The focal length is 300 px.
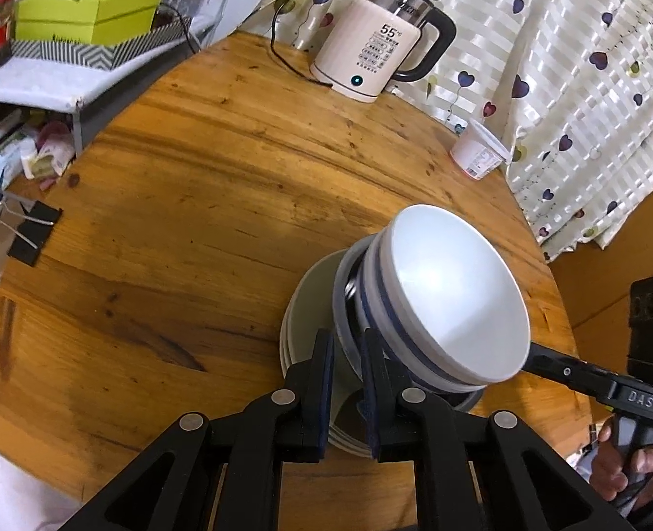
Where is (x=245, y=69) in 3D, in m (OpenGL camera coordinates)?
(-0.128, 0.298, -0.376)

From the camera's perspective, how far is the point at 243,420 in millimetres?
68

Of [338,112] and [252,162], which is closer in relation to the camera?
[252,162]

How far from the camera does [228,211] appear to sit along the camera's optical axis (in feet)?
0.758

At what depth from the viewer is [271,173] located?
0.909ft

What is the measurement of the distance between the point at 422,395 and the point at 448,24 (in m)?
0.615

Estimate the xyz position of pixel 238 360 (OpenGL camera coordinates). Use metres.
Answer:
(-0.055, -0.059, -0.175)

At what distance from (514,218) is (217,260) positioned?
605mm

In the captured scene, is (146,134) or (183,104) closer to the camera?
(146,134)

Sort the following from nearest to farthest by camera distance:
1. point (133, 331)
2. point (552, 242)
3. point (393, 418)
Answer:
point (393, 418)
point (133, 331)
point (552, 242)

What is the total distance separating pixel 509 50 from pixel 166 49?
78.0cm

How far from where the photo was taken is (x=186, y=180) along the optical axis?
8.92 inches

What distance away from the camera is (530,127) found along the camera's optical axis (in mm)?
585

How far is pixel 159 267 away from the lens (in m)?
0.181

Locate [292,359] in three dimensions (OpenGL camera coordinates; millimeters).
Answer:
(-19, -51, -156)

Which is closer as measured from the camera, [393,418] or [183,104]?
[393,418]

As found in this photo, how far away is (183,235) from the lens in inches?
7.93

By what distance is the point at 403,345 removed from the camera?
12.2 cm

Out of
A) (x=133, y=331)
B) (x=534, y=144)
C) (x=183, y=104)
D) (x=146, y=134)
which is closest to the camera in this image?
(x=133, y=331)

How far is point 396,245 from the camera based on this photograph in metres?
0.140

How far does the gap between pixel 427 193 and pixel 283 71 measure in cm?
31.5

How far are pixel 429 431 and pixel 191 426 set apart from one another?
0.060 m

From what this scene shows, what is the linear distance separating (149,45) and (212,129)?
24.6 centimetres
